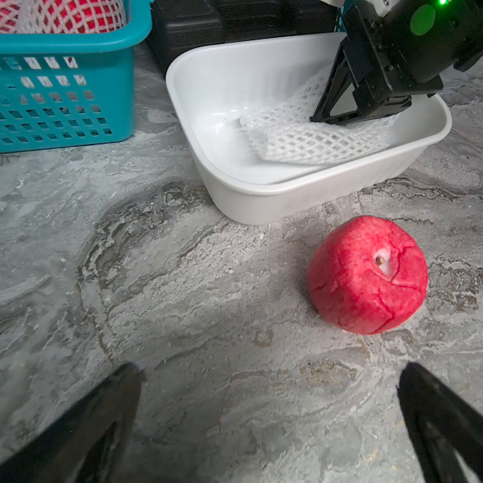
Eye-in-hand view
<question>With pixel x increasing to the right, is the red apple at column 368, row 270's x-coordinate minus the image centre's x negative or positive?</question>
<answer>positive</answer>
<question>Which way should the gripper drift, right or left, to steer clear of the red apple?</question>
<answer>left</answer>
